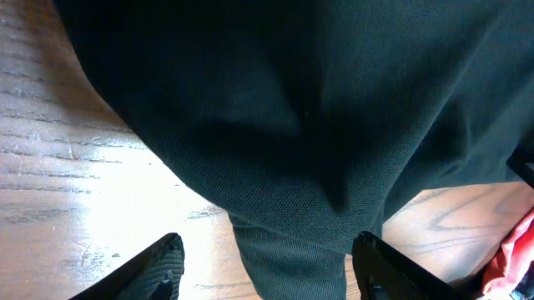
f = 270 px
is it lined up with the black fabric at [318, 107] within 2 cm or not no
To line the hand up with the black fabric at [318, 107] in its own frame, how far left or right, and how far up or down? right: 22 mm / up: 37 mm
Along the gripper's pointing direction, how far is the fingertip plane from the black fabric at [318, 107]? 43 mm
